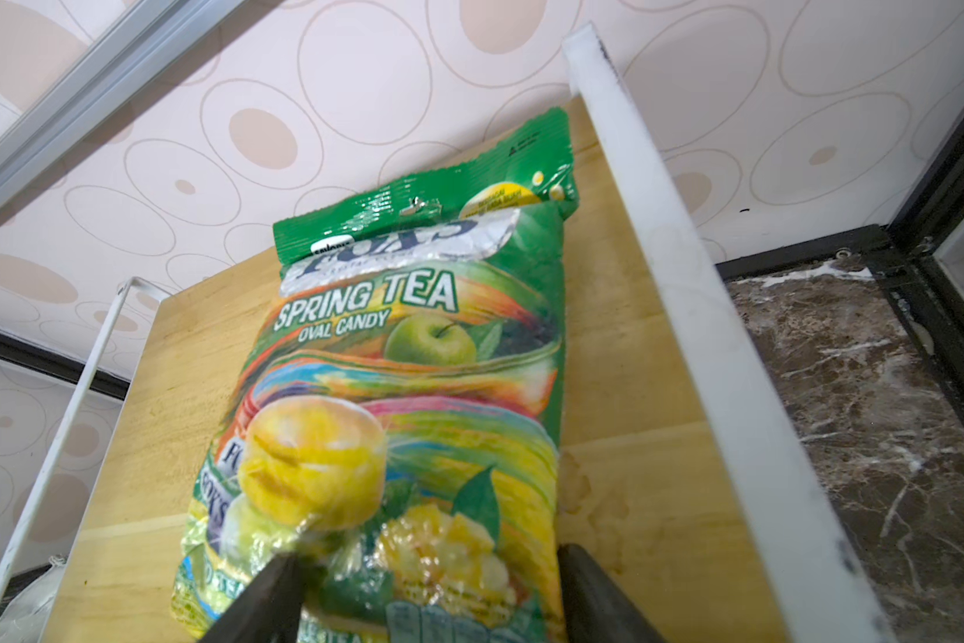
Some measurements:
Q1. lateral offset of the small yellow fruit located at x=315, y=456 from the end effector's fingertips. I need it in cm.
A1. The TCP must translate sideways to align with the small yellow fruit located at x=315, y=456, by 2.6cm left.

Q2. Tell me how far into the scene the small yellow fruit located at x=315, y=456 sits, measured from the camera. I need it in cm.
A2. The small yellow fruit located at x=315, y=456 lies at roughly 9.3cm from the camera.

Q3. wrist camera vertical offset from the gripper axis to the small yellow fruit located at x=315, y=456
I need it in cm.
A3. In the wrist camera image, the vertical offset of the small yellow fruit located at x=315, y=456 from the gripper's pointing line is 2.3cm up.

